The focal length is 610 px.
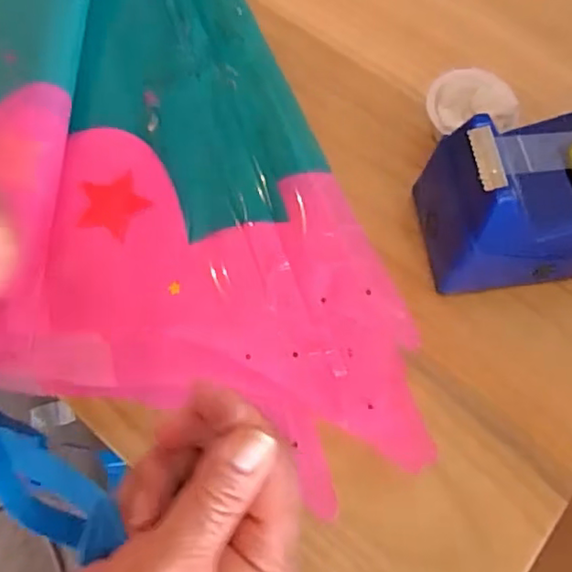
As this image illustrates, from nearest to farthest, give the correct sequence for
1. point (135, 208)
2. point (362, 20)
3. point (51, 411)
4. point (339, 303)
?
point (339, 303)
point (135, 208)
point (362, 20)
point (51, 411)

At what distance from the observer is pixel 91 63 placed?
15.20 inches

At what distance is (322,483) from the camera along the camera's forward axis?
1.001ft

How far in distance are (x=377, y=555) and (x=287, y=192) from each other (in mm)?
191

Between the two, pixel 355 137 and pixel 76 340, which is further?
pixel 355 137

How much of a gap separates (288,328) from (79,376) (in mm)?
111

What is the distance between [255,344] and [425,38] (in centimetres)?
24.6

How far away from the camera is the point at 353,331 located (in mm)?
319

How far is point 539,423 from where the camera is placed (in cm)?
31.8

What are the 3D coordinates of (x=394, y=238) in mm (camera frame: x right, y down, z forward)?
(65, -29, 354)

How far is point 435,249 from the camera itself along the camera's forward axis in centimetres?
32.2

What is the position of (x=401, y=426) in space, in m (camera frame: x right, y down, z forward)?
(0.058, 0.070, 0.308)

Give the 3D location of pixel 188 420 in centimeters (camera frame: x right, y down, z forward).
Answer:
(-3.6, 5.0, 23.4)

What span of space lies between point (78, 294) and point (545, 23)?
363 millimetres

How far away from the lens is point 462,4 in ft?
1.357

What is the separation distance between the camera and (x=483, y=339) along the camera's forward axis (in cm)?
33.3

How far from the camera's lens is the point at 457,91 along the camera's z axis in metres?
0.353

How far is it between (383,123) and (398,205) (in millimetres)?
60

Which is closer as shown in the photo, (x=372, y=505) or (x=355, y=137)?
(x=372, y=505)

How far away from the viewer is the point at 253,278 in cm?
33.4

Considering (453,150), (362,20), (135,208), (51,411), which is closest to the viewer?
(453,150)

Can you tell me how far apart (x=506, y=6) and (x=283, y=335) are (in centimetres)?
29.3

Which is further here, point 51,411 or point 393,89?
point 51,411
